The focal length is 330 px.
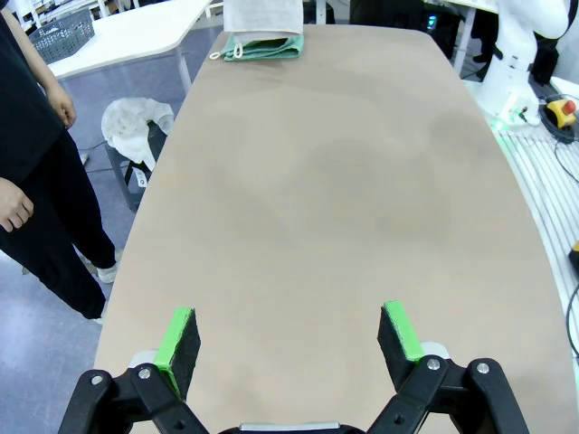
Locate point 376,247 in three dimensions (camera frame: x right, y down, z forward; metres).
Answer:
(0.109, 0.030, 0.396)

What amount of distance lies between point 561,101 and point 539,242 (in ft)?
2.29

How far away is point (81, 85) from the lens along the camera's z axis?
252.8 cm

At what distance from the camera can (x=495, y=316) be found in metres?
0.33

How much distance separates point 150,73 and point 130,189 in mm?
1528

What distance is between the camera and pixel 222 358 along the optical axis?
326 millimetres

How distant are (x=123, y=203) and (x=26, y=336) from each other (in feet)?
2.96

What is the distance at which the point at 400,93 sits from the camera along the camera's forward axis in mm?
585

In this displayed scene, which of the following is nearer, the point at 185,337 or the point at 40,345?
the point at 185,337

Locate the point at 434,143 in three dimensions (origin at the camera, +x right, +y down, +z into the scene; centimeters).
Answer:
(24.4, -13.3, 50.1)

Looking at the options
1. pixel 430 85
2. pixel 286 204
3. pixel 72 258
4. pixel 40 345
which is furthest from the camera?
pixel 40 345

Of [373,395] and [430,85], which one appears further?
[430,85]

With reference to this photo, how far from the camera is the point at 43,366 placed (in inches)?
43.81

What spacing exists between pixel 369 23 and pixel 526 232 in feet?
5.75

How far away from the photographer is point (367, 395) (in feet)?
0.97

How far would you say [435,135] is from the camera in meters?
0.51

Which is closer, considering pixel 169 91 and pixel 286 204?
pixel 286 204

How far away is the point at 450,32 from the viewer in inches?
79.15

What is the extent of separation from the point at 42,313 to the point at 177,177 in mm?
1420

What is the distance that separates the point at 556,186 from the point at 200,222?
81.2 centimetres

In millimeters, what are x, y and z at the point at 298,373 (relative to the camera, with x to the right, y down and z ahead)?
(11, 155, 314)

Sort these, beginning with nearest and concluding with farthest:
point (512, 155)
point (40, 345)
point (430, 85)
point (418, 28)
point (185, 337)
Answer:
point (185, 337) → point (430, 85) → point (512, 155) → point (40, 345) → point (418, 28)

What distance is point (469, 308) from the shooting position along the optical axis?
0.34 metres
